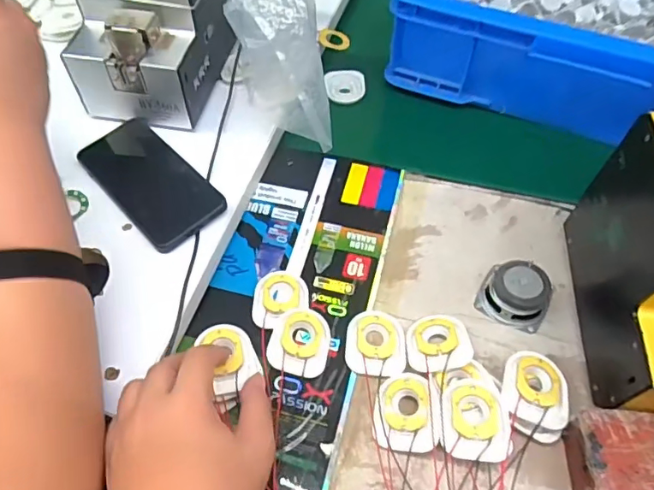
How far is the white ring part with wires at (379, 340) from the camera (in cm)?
43.1
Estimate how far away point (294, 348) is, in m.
0.42
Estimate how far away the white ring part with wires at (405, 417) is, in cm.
38.8
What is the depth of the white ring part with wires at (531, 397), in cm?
38.9
